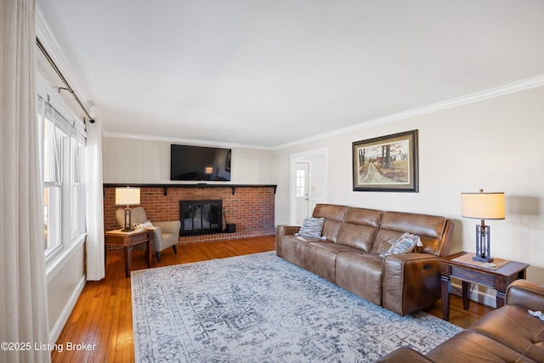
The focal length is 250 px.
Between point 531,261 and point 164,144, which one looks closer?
point 531,261

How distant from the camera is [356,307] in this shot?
8.96 ft

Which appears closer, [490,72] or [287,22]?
[287,22]

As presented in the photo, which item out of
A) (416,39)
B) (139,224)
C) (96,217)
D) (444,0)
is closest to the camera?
(444,0)

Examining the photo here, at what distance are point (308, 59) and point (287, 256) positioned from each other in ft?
9.97

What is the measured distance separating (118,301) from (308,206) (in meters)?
5.55

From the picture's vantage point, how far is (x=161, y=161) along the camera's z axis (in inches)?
224

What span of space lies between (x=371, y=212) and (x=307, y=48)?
8.75ft

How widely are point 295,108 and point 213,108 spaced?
1134 mm

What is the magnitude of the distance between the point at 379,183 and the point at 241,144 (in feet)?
12.2

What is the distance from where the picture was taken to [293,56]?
2.10m

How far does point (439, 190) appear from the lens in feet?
10.8

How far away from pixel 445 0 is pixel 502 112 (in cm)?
200

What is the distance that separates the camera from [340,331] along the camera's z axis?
228 cm

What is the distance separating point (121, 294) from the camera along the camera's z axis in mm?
3053

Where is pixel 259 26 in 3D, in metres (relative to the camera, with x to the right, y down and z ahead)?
(-0.08, -1.04, 1.70)

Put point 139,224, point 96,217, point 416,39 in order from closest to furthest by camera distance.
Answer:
point 416,39 → point 96,217 → point 139,224

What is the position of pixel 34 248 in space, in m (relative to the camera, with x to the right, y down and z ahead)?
(-1.19, 0.34, 1.27)

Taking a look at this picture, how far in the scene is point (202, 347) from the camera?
2.05 metres

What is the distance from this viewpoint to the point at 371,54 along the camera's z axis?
2.06m

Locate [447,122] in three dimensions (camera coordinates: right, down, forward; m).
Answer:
(2.22, -0.74, 3.21)

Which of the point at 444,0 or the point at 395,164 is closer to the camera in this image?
the point at 444,0

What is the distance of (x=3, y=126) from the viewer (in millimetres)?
1114
